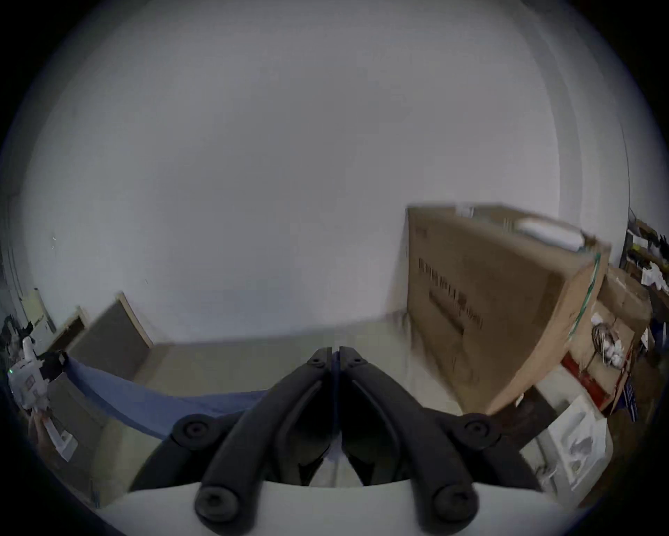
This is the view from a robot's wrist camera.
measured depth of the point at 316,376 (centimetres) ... 8.0
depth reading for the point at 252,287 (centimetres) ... 75.9
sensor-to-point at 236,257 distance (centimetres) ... 70.5
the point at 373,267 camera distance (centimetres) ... 79.2
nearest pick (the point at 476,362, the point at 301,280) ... point at 476,362
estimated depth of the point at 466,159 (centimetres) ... 63.8
